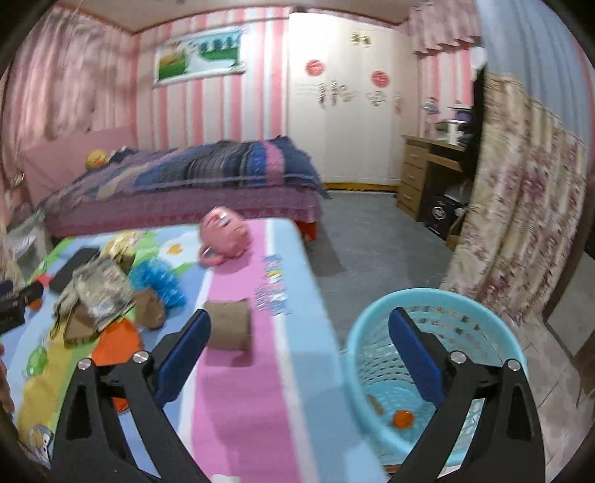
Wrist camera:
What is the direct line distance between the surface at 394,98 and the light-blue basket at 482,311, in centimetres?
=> 273.7 cm
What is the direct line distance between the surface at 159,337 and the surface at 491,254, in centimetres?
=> 81.6 cm
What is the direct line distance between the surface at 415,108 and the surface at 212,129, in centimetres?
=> 263.6 cm
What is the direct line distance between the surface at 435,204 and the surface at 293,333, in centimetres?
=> 183.9 cm
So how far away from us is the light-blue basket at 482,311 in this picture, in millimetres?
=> 245 mm
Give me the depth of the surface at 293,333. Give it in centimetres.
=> 25.9 cm
